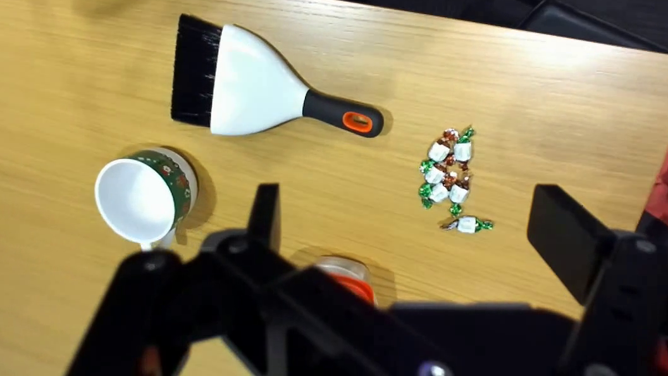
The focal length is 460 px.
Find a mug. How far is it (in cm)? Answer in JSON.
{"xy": [145, 187], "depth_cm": 68.5}
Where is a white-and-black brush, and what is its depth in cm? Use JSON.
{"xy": [241, 93], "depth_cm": 61.5}
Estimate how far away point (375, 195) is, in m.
0.617
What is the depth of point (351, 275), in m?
0.605
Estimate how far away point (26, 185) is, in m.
0.770
